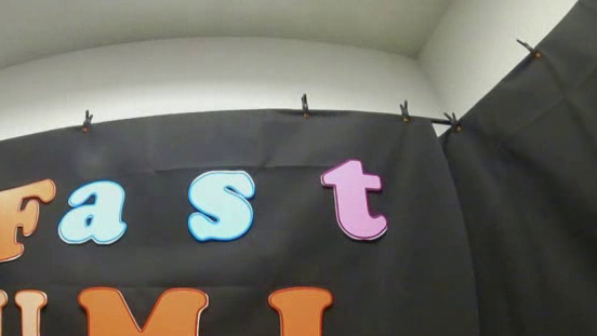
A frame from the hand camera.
In terms of distance to the camera, between the spot at <322, 52> and the spot at <77, 153> the larger belongs to the spot at <322, 52>.
The camera is separated from the spot at <408, 207> by 0.985m.
The front-to-back separation from the spot at <450, 193> back to the spot at <160, 95> is 0.846m.
The range from the camera to the spot at <328, 189> is 0.979m.
Looking through the camera, the spot at <460, 103> is about 2.029m away.
distance from the spot at <160, 95> to the spot at <450, 193> is roughly 1.605m
